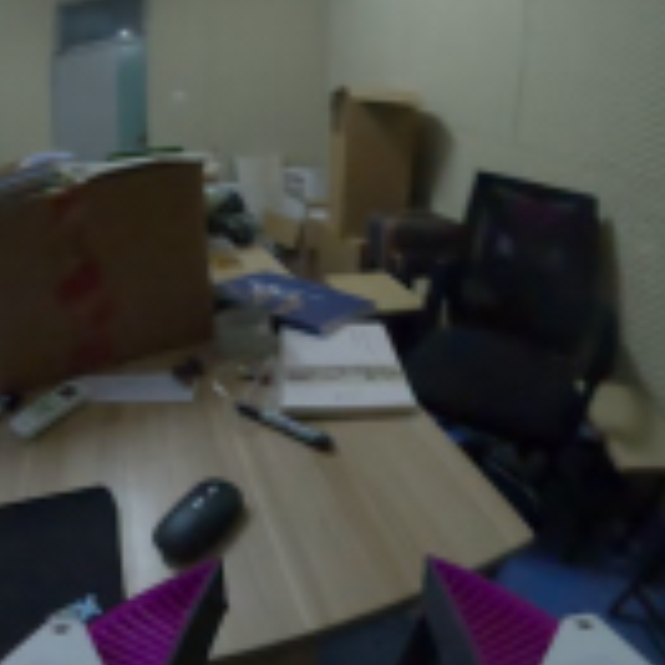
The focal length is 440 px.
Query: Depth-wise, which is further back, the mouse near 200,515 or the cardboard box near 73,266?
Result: That's the cardboard box.
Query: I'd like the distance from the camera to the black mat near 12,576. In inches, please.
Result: I'd estimate 11.7 inches.
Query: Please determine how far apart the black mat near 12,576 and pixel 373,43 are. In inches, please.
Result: 131.5 inches or so.
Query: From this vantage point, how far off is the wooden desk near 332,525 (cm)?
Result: It's 39.9 centimetres away.
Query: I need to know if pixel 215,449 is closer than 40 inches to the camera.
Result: yes
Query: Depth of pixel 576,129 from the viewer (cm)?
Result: 132.5 centimetres or so.
